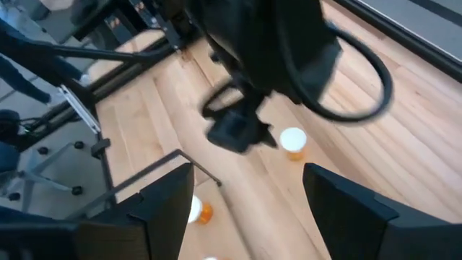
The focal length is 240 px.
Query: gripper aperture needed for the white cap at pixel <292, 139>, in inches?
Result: Approx. 1.8 inches.
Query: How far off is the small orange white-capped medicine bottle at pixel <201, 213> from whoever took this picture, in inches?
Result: Approx. 15.3 inches.
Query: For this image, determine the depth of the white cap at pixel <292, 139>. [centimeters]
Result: Approx. 40.9 centimeters.
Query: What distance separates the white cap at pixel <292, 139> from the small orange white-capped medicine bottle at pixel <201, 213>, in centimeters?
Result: Approx. 20.0 centimeters.
